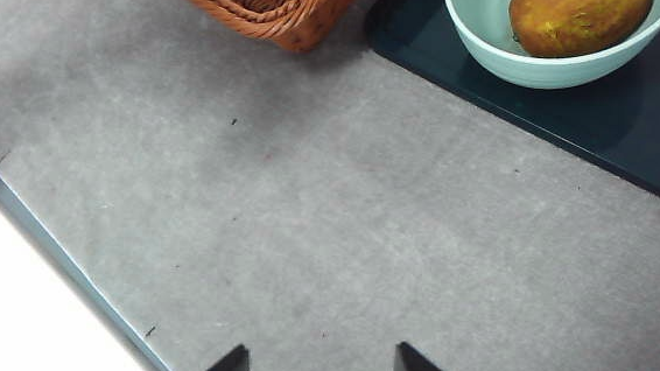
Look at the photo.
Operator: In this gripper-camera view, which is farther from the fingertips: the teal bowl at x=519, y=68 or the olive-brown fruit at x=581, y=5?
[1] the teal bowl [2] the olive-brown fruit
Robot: [2] the olive-brown fruit
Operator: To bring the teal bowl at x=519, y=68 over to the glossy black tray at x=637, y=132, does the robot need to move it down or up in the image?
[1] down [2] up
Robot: [1] down
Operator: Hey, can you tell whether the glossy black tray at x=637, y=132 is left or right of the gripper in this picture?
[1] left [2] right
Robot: [2] right
